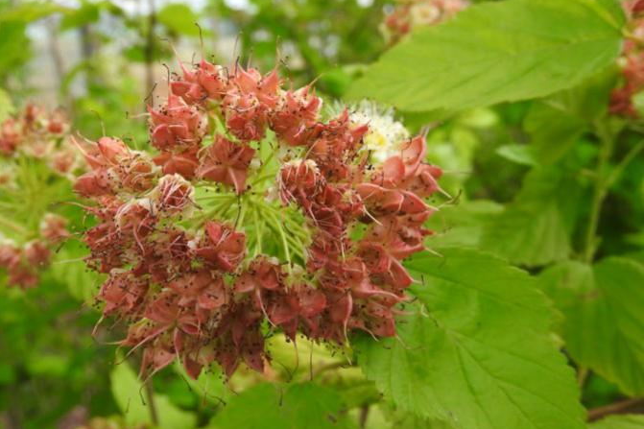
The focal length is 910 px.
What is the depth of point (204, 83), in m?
0.124
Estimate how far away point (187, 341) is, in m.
0.121
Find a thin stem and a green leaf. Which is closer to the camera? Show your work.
Thin stem: at (598, 198), depth ~ 16.8 cm
Green leaf: at (505, 47), depth ~ 14.5 cm
Depths: 14.5 < 16.8
Closer to the camera: green leaf
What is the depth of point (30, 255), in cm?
16.1
